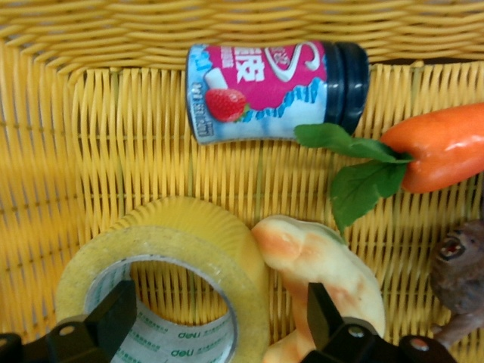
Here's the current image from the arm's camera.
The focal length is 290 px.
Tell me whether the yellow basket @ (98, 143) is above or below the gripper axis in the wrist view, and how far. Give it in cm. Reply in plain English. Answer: 8.2 cm up in the tool frame.
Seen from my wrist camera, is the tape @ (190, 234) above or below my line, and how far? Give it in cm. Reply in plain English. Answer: That's 3.8 cm up, gripper frame.
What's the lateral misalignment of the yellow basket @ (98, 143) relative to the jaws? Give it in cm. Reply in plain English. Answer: Around 8.2 cm left.
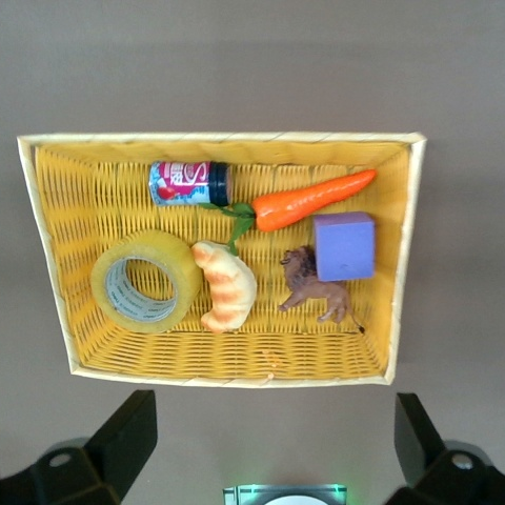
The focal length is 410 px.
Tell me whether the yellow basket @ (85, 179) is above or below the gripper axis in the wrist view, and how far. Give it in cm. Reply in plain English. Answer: 10.9 cm up in the tool frame.
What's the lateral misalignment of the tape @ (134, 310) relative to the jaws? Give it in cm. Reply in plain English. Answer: Around 18.7 cm left.
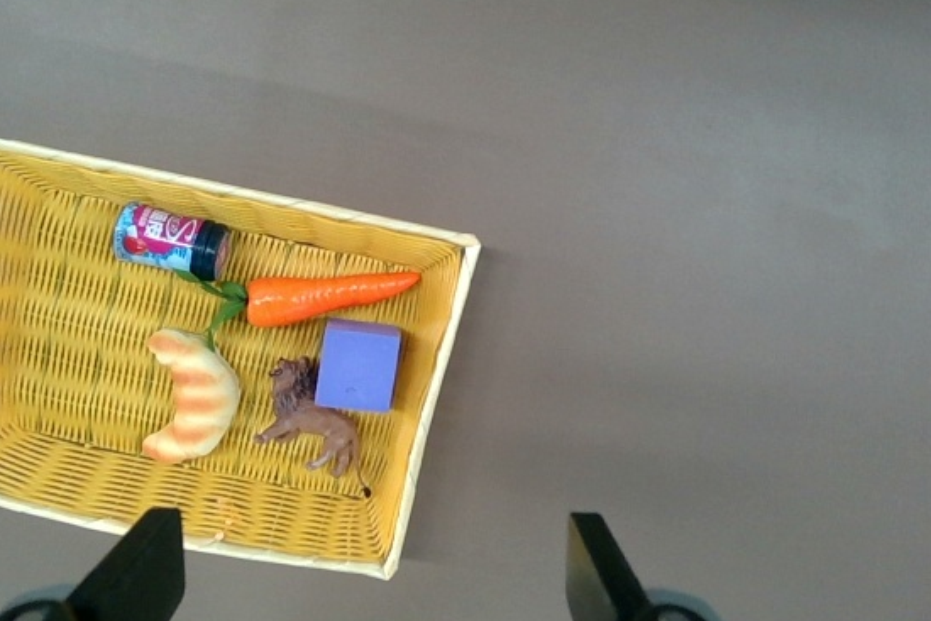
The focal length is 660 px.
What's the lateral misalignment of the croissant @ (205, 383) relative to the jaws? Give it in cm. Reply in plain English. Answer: Around 16.3 cm left.
